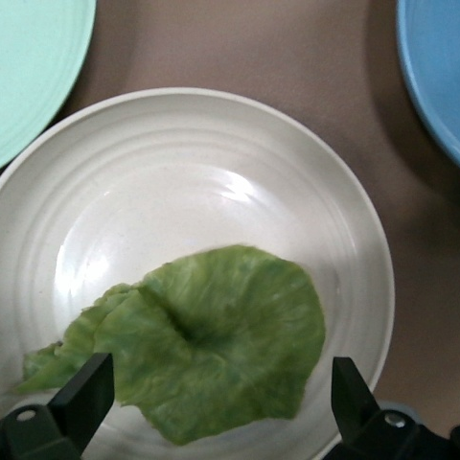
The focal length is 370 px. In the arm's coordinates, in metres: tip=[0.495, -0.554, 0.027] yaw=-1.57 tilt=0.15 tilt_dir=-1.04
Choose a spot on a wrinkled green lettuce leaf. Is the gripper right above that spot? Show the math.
Wrinkled green lettuce leaf: at (215, 340)
Going straight down, the gripper lands at: (221, 363)
Error right in the image ≈ -0.003 m
Error up in the image ≈ 0.011 m
Image right, in the arm's axes = (cos(yaw), sin(yaw)) = (cos(-1.57), sin(-1.57)) = (0.001, -1.000)
Image up, in the arm's axes = (-sin(yaw), cos(yaw)) = (1.000, 0.001)
Move = error right × image right + error up × image up = -0.003 × (0.001, -1.000) + 0.011 × (1.000, 0.001) = (0.011, 0.003) m
Target = tip + move = (0.495, -0.554) + (0.011, 0.003) = (0.506, -0.551) m
Distance to move = √(0.011² + 0.003²) = 0.011 m
Lined up (within 0.02 m)? 0.011 < 0.02, so yes
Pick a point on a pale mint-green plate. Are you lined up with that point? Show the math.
Pale mint-green plate: at (10, 55)
Going straight down, the gripper lands at: (221, 363)
Error right in the image ≈ -0.097 m
Error up in the image ≈ 0.148 m
Image right, in the arm's axes = (cos(yaw), sin(yaw)) = (cos(-1.57), sin(-1.57)) = (0.001, -1.000)
Image up, in the arm's axes = (-sin(yaw), cos(yaw)) = (1.000, 0.001)
Move = error right × image right + error up × image up = -0.097 × (0.001, -1.000) + 0.148 × (1.000, 0.001) = (0.148, 0.097) m
Target = tip + move = (0.495, -0.554) + (0.148, 0.097) = (0.643, -0.457) m
Distance to move = √(0.148² + 0.097²) = 0.177 m
Lined up (within 0.02 m)? 0.177 ≥ 0.02, so no
